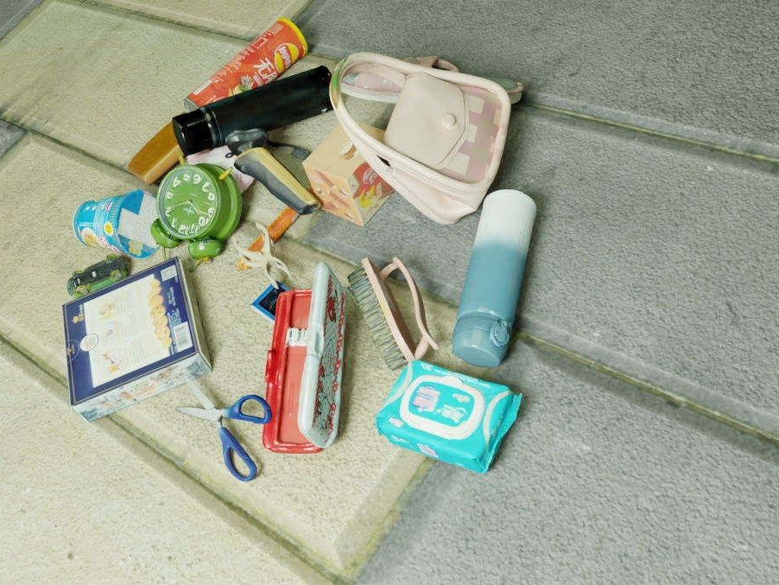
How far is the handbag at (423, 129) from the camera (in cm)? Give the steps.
Opposite edges: (329, 94), (507, 133)
True size across the line of sight: about 22.8 cm
Apparent size = sqrt((507 - 329)^2 + (133 - 94)^2) = 182 px
Focal length: about 790 px
Depth = focal length * true size / apparent size = 790 * 22.8 / 182 = 99.0 cm
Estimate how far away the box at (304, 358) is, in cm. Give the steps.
Opposite edges: (318, 263), (308, 453)
True size across the line of sight: about 21.3 cm
Apparent size = sqrt((318 - 308)^2 + (453 - 263)^2) = 190 px
Depth = focal length * true size / apparent size = 790 * 21.3 / 190 = 88.6 cm
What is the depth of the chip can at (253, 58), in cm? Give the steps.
Opposite edges: (188, 110), (293, 22)
True size across the line of sight: about 22.0 cm
Apparent size = sqrt((293 - 188)^2 + (110 - 22)^2) = 137 px
Depth = focal length * true size / apparent size = 790 * 22.0 / 137 = 126.9 cm
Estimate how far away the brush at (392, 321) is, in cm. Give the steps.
Opposite edges: (367, 257), (413, 360)
True size across the line of sight: about 13.1 cm
Apparent size = sqrt((413 - 367)^2 + (360 - 257)^2) = 113 px
Depth = focal length * true size / apparent size = 790 * 13.1 / 113 = 91.6 cm
